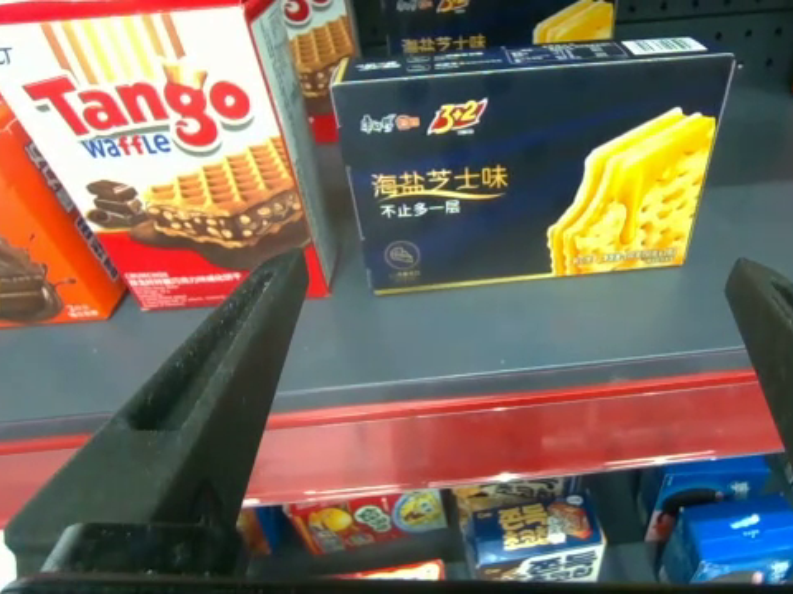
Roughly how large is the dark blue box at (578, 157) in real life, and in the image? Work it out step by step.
True span ≈ 14.9 cm
Edge pixels: (349, 180), (714, 145)
Span in pixels = √((714 - 349)² + (180 - 145)²) = 367 px
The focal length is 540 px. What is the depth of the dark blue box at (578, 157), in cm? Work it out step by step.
Distance from the camera = focal length × true span / span in pixels = 540 × 14.9 / 367 = 21.9 cm
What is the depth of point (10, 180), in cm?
20.4
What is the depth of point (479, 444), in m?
0.22
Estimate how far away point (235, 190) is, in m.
0.20
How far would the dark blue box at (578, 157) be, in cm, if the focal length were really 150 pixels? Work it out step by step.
Distance from the camera = focal length × true span / span in pixels = 150 × 14.9 / 367 = 6.1 cm
